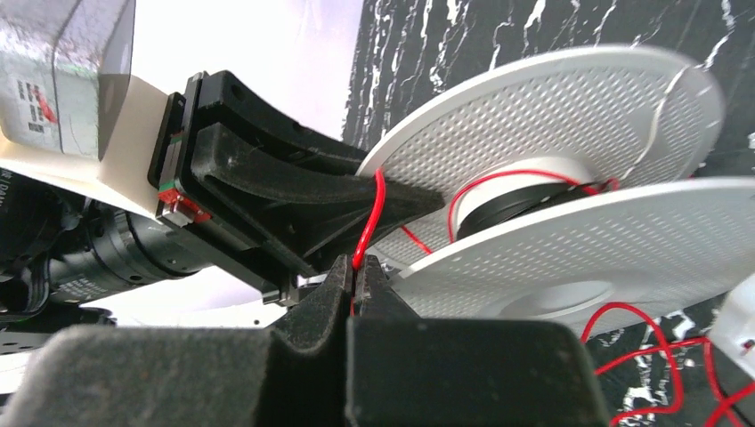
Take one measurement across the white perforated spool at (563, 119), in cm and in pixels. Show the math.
Real span ≈ 15.1 cm
Edge pixels: (389, 132), (723, 109)
Apparent span = sqrt((723 - 389)^2 + (132 - 109)^2) = 335 px
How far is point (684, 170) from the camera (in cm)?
21.1
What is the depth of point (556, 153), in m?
0.185
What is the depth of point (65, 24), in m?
0.094
